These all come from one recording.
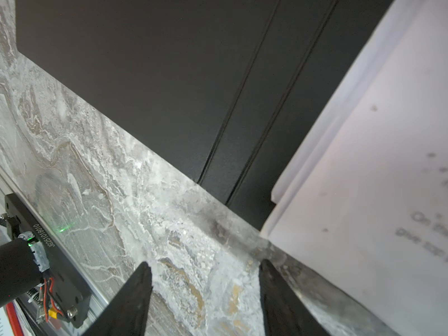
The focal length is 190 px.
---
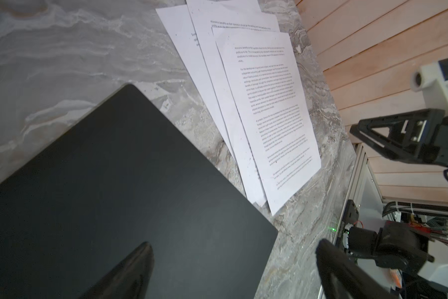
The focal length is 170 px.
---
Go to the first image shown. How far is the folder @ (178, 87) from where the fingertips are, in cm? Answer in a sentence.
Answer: From the fingertips, the distance to the folder @ (178, 87) comes to 9.2 centimeters.
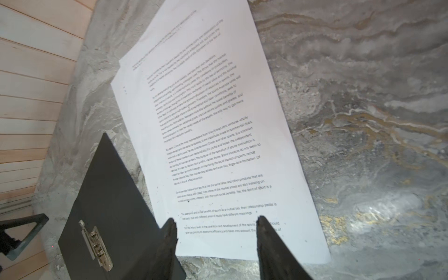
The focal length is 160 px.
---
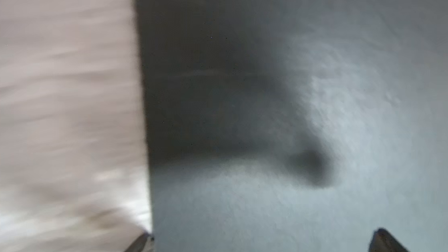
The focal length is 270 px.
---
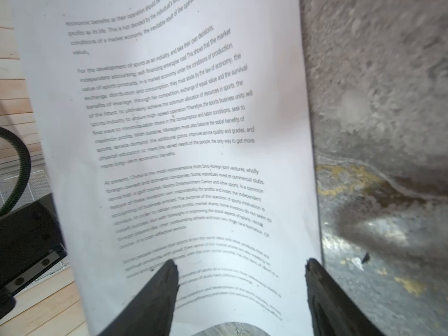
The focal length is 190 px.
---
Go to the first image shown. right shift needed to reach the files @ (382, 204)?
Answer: yes
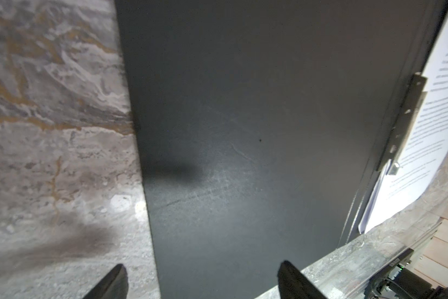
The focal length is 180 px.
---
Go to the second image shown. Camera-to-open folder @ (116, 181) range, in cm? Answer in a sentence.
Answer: The open folder @ (116, 181) has a depth from the camera of 16.8 centimeters.
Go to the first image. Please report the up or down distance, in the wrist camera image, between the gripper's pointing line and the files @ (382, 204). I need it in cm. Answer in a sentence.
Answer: The gripper's vertical error to the files @ (382, 204), expressed in its own frame, is 4.3 centimeters up.
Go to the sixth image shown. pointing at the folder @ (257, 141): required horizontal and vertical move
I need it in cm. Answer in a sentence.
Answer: The gripper is lined up with the folder @ (257, 141) once it moves 3.8 centimeters to the right and 4.8 centimeters up.
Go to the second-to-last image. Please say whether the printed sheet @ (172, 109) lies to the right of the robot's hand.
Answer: no
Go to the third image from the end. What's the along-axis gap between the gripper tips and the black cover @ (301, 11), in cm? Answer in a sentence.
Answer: The remaining forward travel before the fingers are even with the black cover @ (301, 11) is 1.0 centimeters.
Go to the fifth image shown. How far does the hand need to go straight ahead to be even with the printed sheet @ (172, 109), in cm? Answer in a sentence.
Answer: The gripper's remaining advance to be level with the printed sheet @ (172, 109) is 8.3 centimeters.
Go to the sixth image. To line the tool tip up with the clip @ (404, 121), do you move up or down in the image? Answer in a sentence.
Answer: Judging by the wrist camera, the tool tip reaches alignment with the clip @ (404, 121) by moving up.
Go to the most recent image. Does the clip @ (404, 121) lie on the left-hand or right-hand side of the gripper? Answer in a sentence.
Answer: For alignment with the clip @ (404, 121), the direction of travel is right.
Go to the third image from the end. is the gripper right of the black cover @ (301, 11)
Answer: no
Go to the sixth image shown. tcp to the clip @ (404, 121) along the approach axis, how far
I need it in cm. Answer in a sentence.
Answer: Looking down the gripper's axis, the fingertips are behind the clip @ (404, 121) by 13.1 centimeters.
